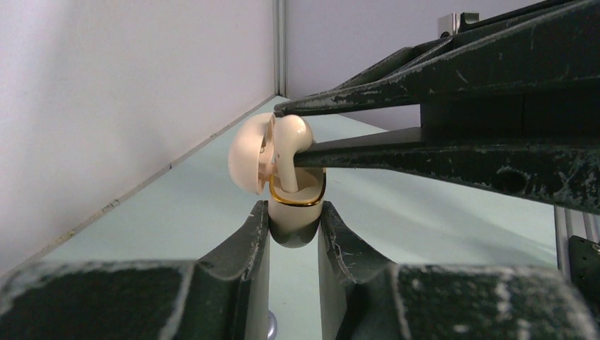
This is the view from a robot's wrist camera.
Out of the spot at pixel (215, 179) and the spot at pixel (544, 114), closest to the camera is the spot at pixel (544, 114).
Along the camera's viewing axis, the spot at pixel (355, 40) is 0.74 m out.
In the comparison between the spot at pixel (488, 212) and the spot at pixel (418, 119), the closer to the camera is the spot at pixel (488, 212).
